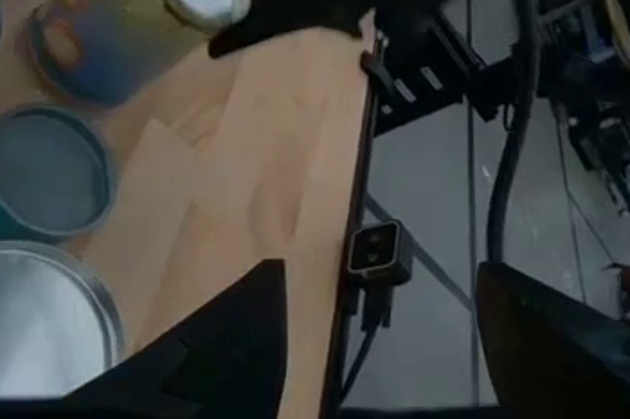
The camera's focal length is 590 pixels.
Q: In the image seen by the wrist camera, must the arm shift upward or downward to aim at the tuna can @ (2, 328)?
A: down
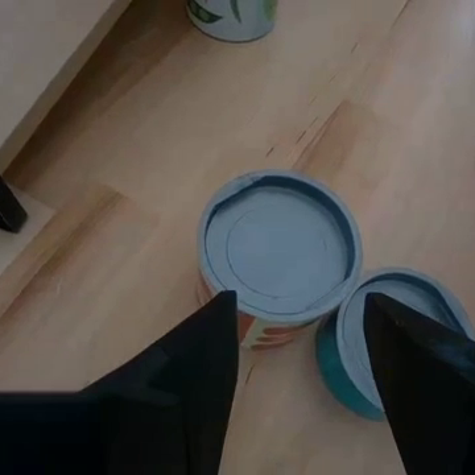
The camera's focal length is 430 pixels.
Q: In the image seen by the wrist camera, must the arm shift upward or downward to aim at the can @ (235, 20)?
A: up
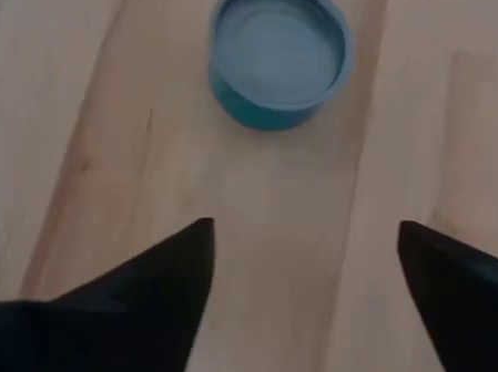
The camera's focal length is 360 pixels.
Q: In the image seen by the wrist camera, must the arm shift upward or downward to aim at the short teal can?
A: up
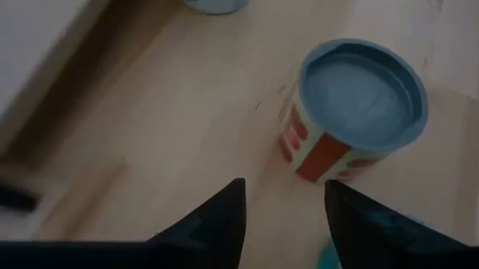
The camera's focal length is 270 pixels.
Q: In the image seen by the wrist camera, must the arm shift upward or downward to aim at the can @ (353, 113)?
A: up
